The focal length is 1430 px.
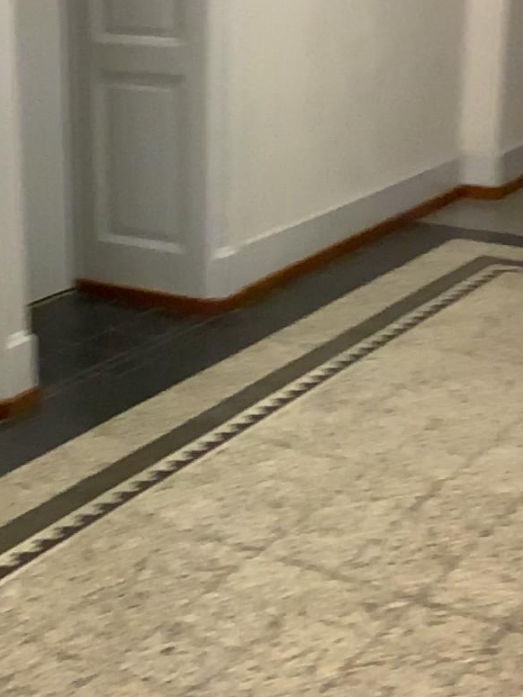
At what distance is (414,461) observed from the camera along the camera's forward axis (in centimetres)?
389

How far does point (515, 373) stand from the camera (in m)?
4.50

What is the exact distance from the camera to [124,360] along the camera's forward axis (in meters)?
4.63

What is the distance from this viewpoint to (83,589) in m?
3.19

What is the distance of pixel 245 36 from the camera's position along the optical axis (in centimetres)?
492

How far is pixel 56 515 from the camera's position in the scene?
355cm

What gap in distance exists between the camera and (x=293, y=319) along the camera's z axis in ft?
16.4

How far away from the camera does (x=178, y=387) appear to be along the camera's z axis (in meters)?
4.40

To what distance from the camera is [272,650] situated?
2.96m
